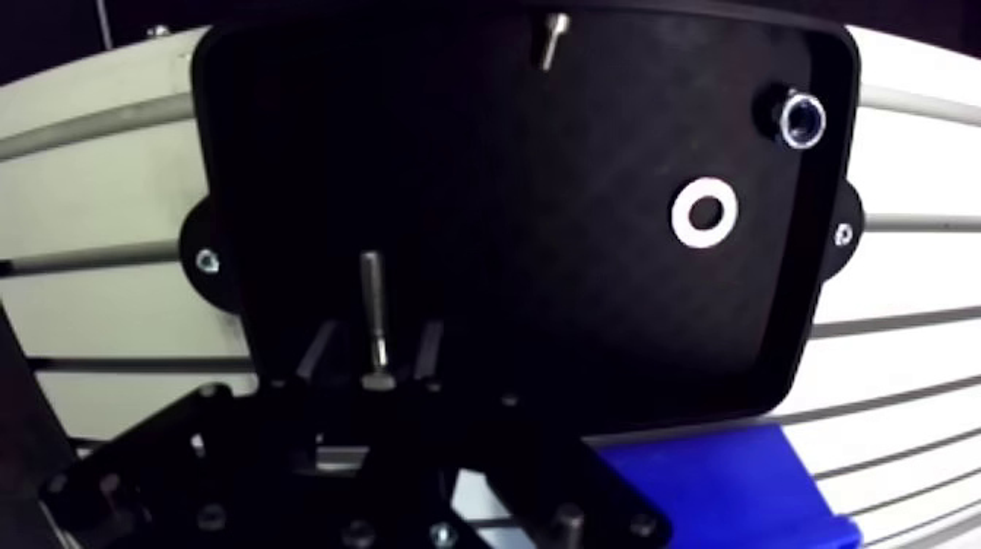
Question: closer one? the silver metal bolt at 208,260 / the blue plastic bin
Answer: The silver metal bolt.

